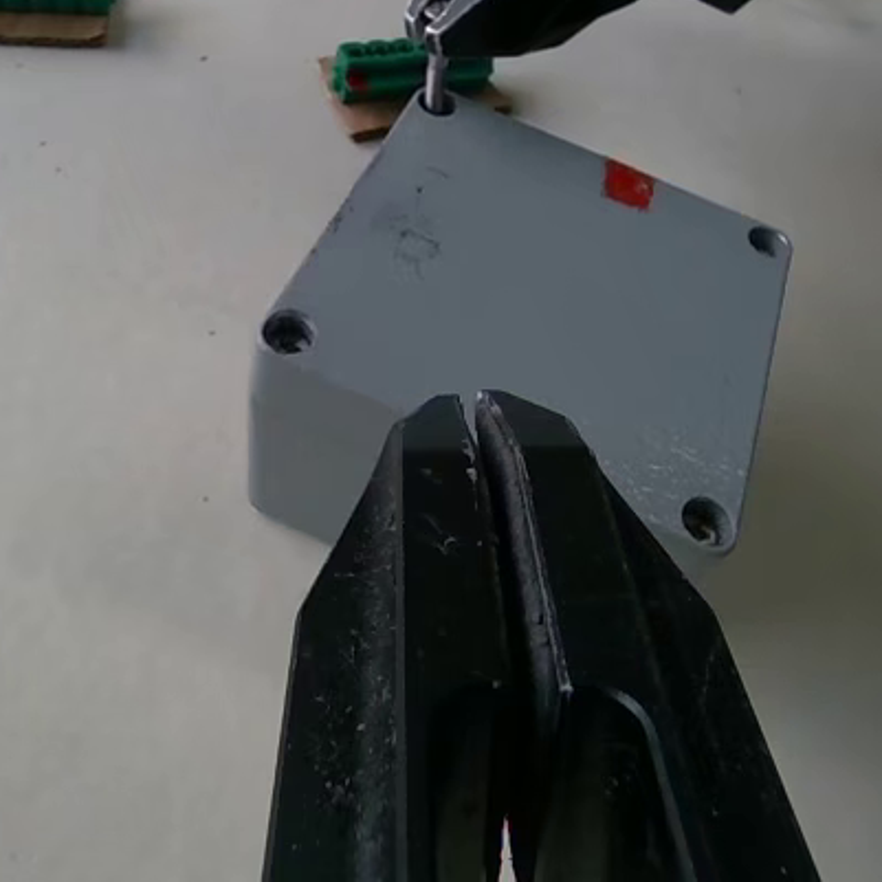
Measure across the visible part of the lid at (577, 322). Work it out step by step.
Actual size: about 7.6 cm
Edge pixels: (338, 215), (761, 405)
Size in pixels = sqrt((761 - 338)^2 + (405 - 215)^2) = 464 px
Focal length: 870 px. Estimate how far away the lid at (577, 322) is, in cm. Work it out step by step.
Distance = focal length * actual size / size in pixels = 870 * 7.6 / 464 = 14.2 cm
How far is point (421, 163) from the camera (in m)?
0.16
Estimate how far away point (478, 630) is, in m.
0.06
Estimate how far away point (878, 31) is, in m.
0.31
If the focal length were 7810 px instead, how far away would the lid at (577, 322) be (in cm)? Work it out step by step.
Distance = focal length * actual size / size in pixels = 7810 * 7.6 / 464 = 127.9 cm
